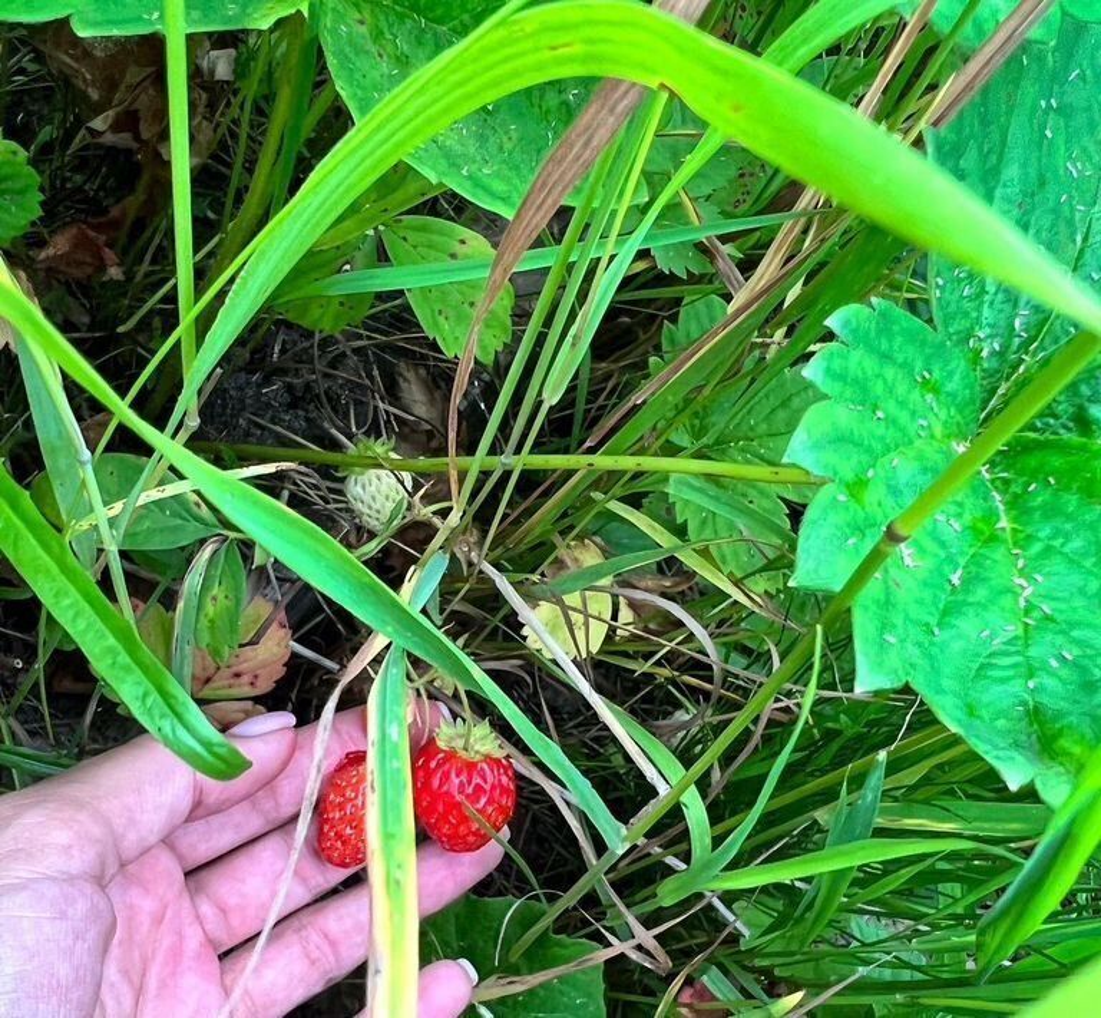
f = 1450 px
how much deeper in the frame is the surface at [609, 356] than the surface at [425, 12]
The gap is 13.7cm.

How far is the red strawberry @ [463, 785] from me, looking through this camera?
Looks like 34.9cm.

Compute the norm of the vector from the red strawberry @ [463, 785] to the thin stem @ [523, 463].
About 9.2cm.

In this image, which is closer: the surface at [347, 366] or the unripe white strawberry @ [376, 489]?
That's the unripe white strawberry @ [376, 489].

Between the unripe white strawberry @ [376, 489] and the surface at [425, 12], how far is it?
That's roughly 12.6cm.

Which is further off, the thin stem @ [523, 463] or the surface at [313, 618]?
The surface at [313, 618] is the farther one.

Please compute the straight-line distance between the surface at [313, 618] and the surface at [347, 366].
Roughly 7.5cm in a straight line.

